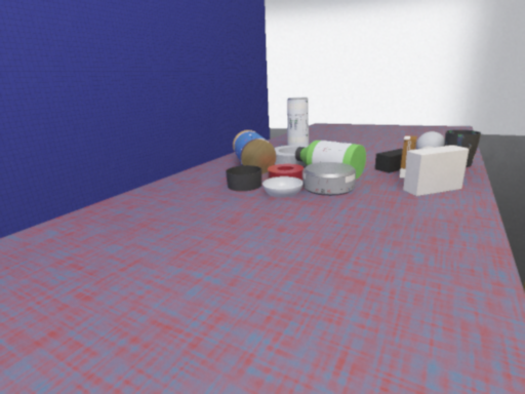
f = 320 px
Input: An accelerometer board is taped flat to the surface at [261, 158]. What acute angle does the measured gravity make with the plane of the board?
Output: 0°
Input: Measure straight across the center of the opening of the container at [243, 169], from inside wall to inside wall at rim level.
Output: 2.4 inches
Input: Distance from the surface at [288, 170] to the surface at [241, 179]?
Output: 3.8 inches
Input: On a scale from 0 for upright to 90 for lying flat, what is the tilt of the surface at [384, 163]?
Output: 0°
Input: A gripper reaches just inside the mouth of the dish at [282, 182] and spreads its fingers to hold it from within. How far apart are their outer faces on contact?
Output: 2.4 inches
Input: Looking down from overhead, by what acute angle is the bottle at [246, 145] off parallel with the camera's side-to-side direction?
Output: 78°
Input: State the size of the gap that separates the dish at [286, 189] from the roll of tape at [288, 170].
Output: 0.7 inches
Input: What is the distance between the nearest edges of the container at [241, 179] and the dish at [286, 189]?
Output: 0.6 inches
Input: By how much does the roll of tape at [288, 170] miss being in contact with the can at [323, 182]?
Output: 0.8 inches
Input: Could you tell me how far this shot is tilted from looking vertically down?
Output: 70°
